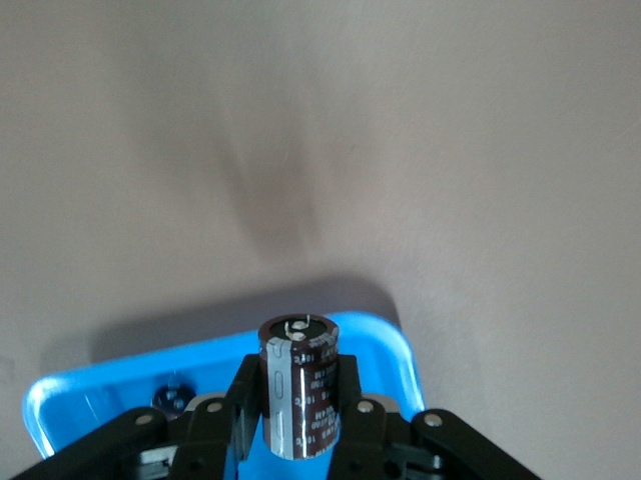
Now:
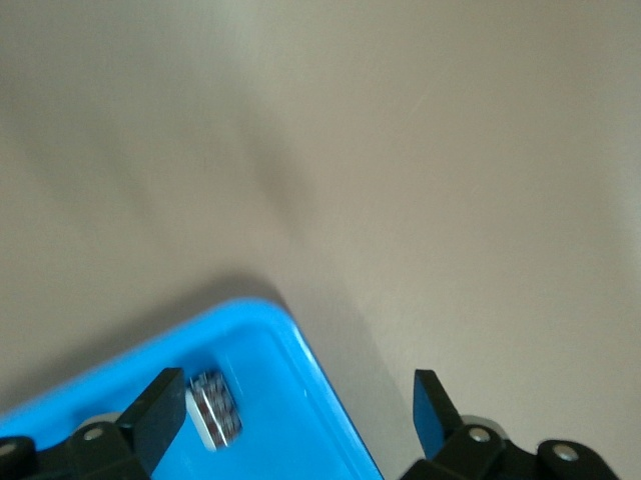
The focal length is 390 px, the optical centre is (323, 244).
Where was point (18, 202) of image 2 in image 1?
[145, 137]
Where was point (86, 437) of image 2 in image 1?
on the gripper
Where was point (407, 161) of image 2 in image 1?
[597, 189]
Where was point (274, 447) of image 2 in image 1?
hidden
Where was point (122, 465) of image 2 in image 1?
on the gripper
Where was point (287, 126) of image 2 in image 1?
[465, 114]
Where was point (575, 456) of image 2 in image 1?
on the gripper
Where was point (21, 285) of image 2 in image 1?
[130, 226]
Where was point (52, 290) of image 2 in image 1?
[159, 238]
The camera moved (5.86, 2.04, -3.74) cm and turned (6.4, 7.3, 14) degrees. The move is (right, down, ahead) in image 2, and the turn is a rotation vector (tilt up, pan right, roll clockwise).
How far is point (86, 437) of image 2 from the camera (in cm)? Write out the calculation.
In image 1: it moves with the camera, so can't triangulate
Depth by eye ≈ 10.2 cm
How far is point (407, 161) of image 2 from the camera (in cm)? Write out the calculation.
In image 1: (597, 189)
Lens distortion: small
Without the rotation = (597, 189) rotated by (-6.4, -7.3, -14) degrees = (511, 182)
Disparity in x = 511 − 407 = 104 px
Pixels from centre = 511 − 323 = 188 px
Depth = (focal length × move right − pixels from centre × move ahead) / disparity = (390 × 5.86 − 188 × (-3.74)) / 104 = (2285.4 − (-703.12)) / 104 = 2988.52 / 104 = 28.7 cm
